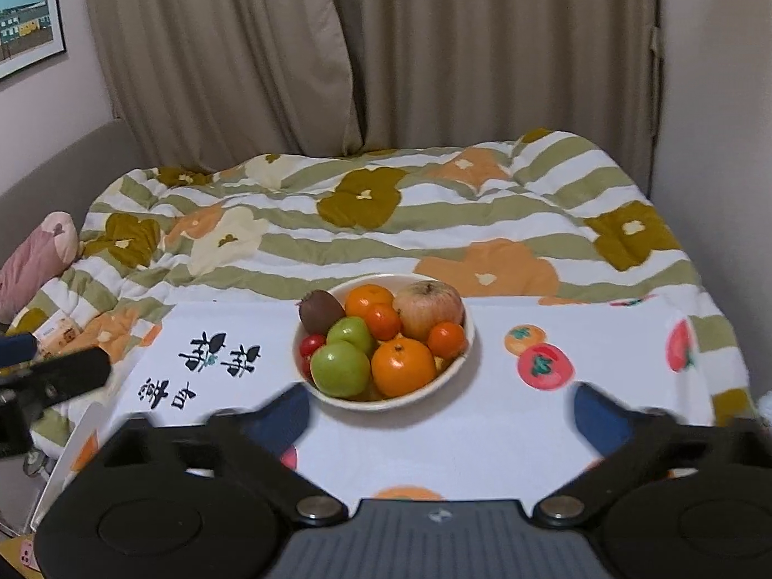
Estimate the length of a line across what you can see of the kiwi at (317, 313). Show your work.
True size ≈ 4.7 cm
Opposite edges: (304, 326), (334, 297)
Apparent size = √((334 - 304)² + (326 - 297)²) = 42 px
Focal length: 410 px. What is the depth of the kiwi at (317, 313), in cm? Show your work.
Depth = focal length × true size / apparent size = 410 × 4.7 / 42 = 45.9 cm
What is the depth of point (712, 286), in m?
0.985
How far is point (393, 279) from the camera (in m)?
0.507
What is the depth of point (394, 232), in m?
0.986
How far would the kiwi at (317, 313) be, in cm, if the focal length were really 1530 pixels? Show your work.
Depth = focal length × true size / apparent size = 1530 × 4.7 / 42 = 171.2 cm
